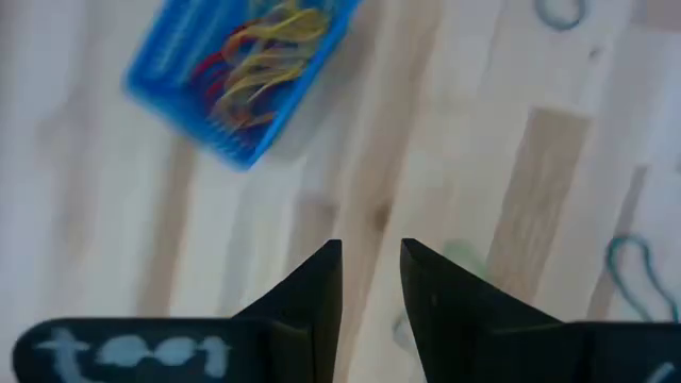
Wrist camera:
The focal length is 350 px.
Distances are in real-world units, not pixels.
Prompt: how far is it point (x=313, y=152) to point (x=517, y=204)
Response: 173 mm

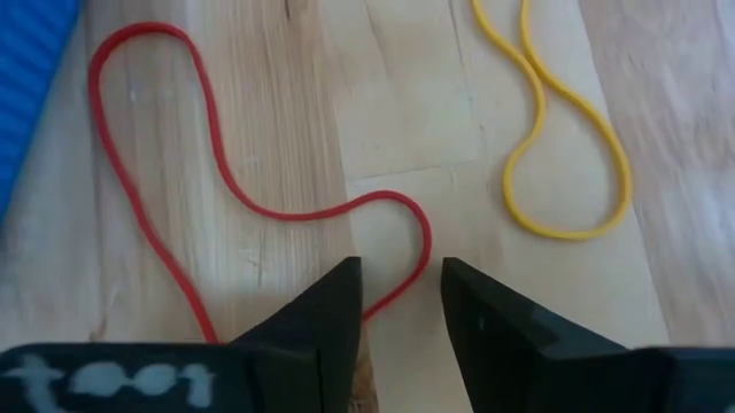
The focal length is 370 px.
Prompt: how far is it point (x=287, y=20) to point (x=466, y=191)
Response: 75 mm

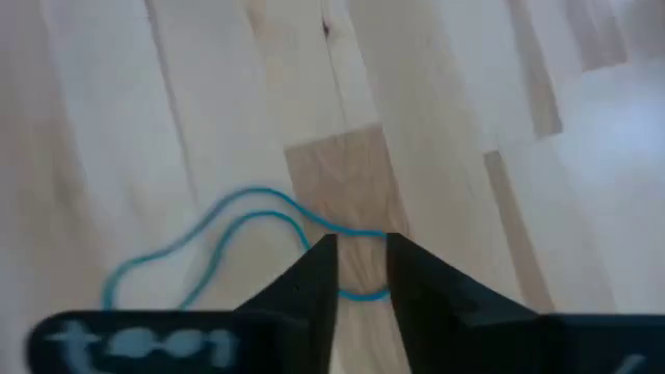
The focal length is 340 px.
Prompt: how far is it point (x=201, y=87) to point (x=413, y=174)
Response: 104 mm

